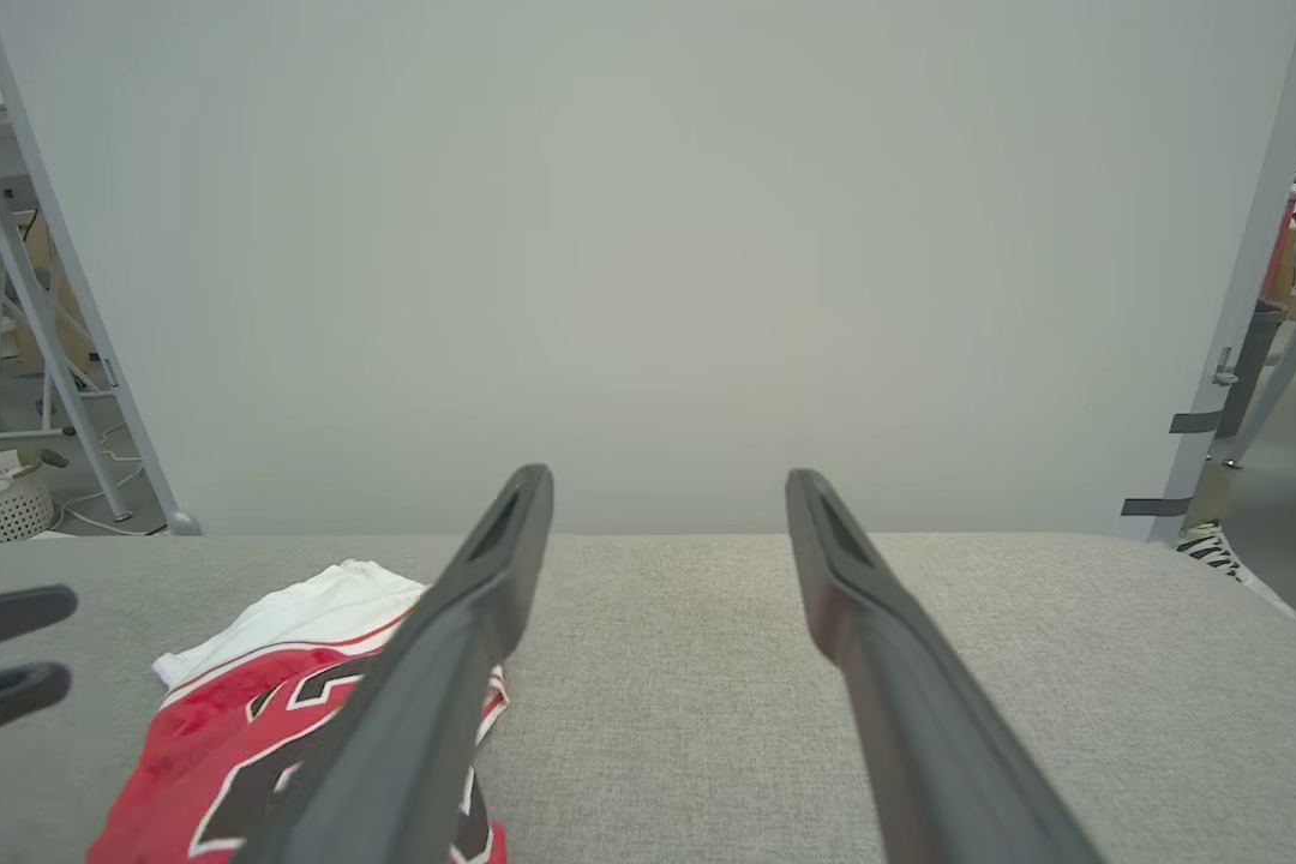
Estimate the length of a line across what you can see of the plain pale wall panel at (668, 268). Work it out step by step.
Actual span ≈ 115.2 cm
Edges: (85, 268), (1234, 268)
Span in pixels = 1234 − 85 = 1149 px
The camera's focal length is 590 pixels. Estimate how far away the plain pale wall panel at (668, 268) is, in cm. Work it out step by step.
Depth = focal length × actual span ÷ span in pixels = 590 × 115.2 ÷ 1149 = 59.2 cm
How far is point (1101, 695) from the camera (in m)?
0.281
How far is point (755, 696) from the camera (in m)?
0.289
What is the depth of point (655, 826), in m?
0.231
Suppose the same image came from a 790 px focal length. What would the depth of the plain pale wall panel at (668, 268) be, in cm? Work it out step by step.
Depth = focal length × actual span ÷ span in pixels = 790 × 115.2 ÷ 1149 = 79.2 cm
